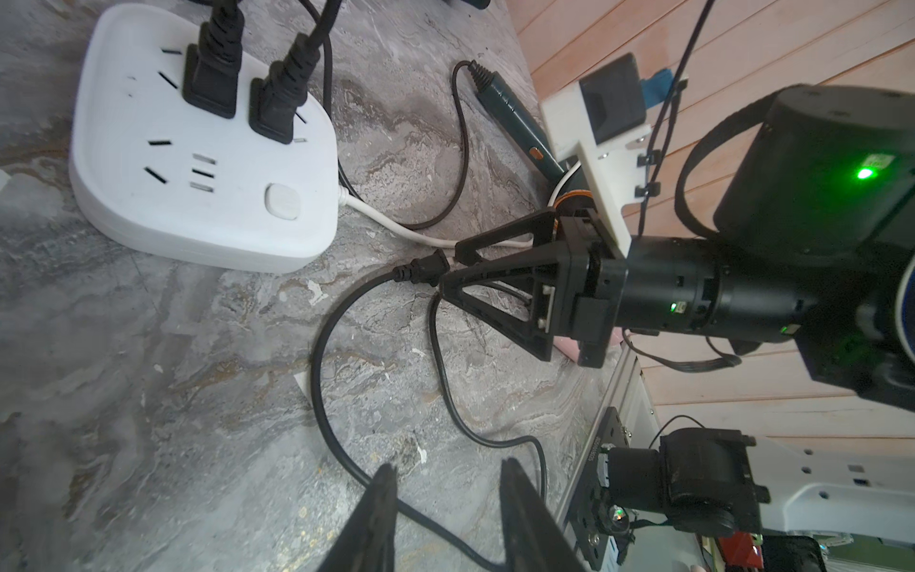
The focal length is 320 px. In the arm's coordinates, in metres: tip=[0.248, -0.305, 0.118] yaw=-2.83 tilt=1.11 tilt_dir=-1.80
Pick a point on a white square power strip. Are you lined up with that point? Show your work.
White square power strip: at (188, 187)
Where the gripper would land if lowered vertically: (303, 460)
Gap right in the picture ~ -0.076 m
Gap up in the picture ~ 0.095 m
Picture right, in the arm's axes = (cos(yaw), sin(yaw)) = (cos(-2.83), sin(-2.83)) = (-0.952, -0.307)
Picture up, in the arm's axes = (-sin(yaw), cos(yaw)) = (0.307, -0.952)
Move = gap right * picture right + gap up * picture up = -0.076 * (-0.952, -0.307) + 0.095 * (0.307, -0.952) = (0.102, -0.067) m
Target = tip + move = (0.248, -0.305) + (0.102, -0.067) = (0.350, -0.372) m
Distance to move = sqrt(0.102**2 + (-0.067)**2) = 0.122 m
Lined up (within 0.02 m)? 0.122 >= 0.02, so no
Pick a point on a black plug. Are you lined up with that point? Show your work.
Black plug: at (214, 56)
Where the gripper would land if lowered vertically: (303, 460)
Gap right in the picture ~ -0.082 m
Gap up in the picture ~ 0.138 m
Picture right, in the arm's axes = (cos(yaw), sin(yaw)) = (cos(-2.83), sin(-2.83)) = (-0.952, -0.307)
Picture up, in the arm's axes = (-sin(yaw), cos(yaw)) = (0.307, -0.952)
Move = gap right * picture right + gap up * picture up = -0.082 * (-0.952, -0.307) + 0.138 * (0.307, -0.952) = (0.120, -0.106) m
Target = tip + move = (0.248, -0.305) + (0.120, -0.106) = (0.368, -0.411) m
Distance to move = sqrt(0.120**2 + (-0.106)**2) = 0.160 m
Lined up (within 0.02 m)? 0.160 >= 0.02, so no
